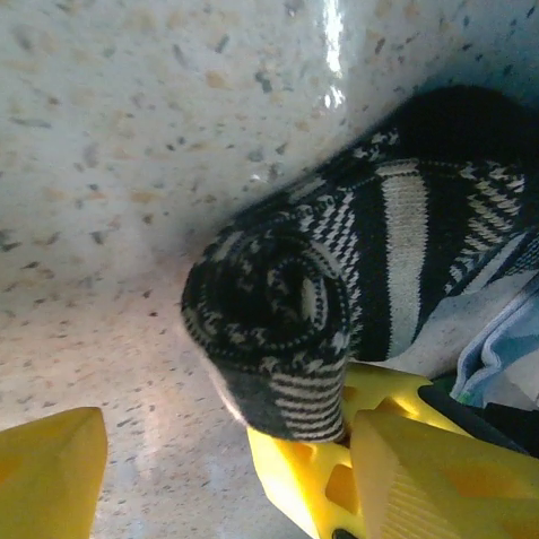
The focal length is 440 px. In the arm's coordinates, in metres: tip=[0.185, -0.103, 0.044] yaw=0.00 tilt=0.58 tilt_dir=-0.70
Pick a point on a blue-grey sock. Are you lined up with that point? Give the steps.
Blue-grey sock: at (527, 328)
Where the gripper would land: (166, 310)
Error right in the image: about 0.200 m
Error up in the image: about -0.116 m
Image right, in the arm's axes = (cos(yaw), sin(yaw)) = (cos(0.00), sin(0.00)) = (1.000, 0.000)
Image up, in the arm's axes = (-sin(yaw), cos(yaw)) = (0.000, 1.000)
Move = error right * image right + error up * image up = 0.200 * (1.000, 0.000) + (-0.116) * (0.000, 1.000) = (0.200, -0.116) m
New position = tip + move = (0.185, -0.103) + (0.200, -0.116) = (0.385, -0.219) m
Length of the move = sqrt(0.200^2 + (-0.116)^2) = 0.231 m
Lined up (within 0.02 m)? 0.231 >= 0.02, so no
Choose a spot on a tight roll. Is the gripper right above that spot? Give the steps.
Tight roll: at (272, 318)
Where the gripper would land: (166, 310)
Error right in the image: about 0.016 m
Error up in the image: about 0.019 m
Image right, in the arm's axes = (cos(yaw), sin(yaw)) = (cos(0.00), sin(0.00)) = (1.000, 0.000)
Image up, in the arm's axes = (-sin(yaw), cos(yaw)) = (0.000, 1.000)
Move = error right * image right + error up * image up = 0.016 * (1.000, 0.000) + 0.019 * (0.000, 1.000) = (0.016, 0.019) m
New position = tip + move = (0.185, -0.103) + (0.016, 0.019) = (0.201, -0.084) m
Length of the move = sqrt(0.016^2 + 0.019^2) = 0.025 m
Lined up (within 0.02 m)? 0.025 >= 0.02, so no
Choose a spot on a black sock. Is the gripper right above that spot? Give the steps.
Black sock: at (368, 242)
Where the gripper would land: (166, 310)
Error right in the image: about 0.053 m
Error up in the image: about 0.012 m
Image right, in the arm's axes = (cos(yaw), sin(yaw)) = (cos(0.00), sin(0.00)) = (1.000, 0.000)
Image up, in the arm's axes = (-sin(yaw), cos(yaw)) = (0.000, 1.000)
Move = error right * image right + error up * image up = 0.053 * (1.000, 0.000) + 0.012 * (0.000, 1.000) = (0.053, 0.012) m
New position = tip + move = (0.185, -0.103) + (0.053, 0.012) = (0.238, -0.091) m
Length of the move = sqrt(0.053^2 + 0.012^2) = 0.054 m
Lined up (within 0.02 m)? 0.054 >= 0.02, so no
